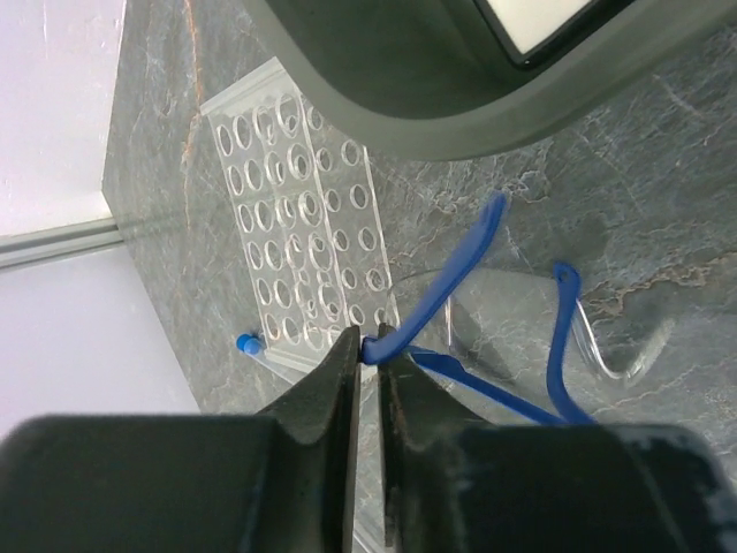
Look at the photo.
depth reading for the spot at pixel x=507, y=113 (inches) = 3
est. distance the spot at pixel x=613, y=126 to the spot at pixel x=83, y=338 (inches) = 23
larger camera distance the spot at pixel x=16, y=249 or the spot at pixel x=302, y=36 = spot at pixel x=16, y=249
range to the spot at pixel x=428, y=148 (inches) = 4
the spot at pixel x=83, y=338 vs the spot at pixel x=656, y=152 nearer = spot at pixel x=656, y=152
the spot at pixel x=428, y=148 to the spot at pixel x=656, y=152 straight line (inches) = 3
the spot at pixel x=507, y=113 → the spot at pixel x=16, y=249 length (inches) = 24
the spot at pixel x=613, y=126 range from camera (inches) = 5
